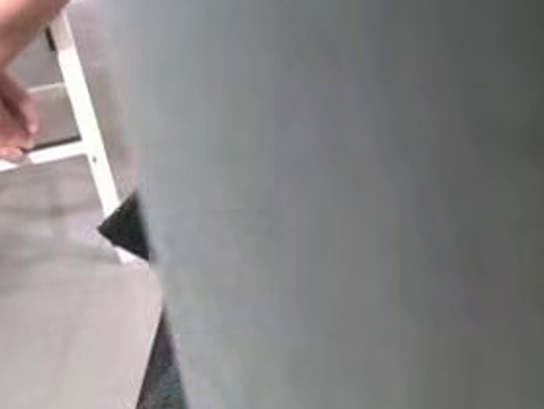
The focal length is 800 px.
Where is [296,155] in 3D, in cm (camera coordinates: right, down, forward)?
(0.2, -0.3, 4.8)

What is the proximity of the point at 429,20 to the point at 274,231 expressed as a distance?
17 millimetres

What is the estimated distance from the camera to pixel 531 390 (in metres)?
0.05

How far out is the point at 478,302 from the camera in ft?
0.16

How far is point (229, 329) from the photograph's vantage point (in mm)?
58

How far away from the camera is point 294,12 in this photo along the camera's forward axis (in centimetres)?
4.4

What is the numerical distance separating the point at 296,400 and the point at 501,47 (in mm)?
29

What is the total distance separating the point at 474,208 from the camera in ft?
0.15

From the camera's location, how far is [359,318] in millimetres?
51

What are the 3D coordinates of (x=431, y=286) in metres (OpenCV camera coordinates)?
(0.010, 0.005, 0.048)

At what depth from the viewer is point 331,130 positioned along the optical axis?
0.05 meters

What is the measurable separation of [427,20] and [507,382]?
0.078 ft

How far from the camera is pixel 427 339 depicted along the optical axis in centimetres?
5.0

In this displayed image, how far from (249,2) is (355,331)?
0.02 metres

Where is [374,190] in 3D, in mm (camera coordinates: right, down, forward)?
(6, -1, 47)

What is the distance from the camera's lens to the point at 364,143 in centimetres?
4.6
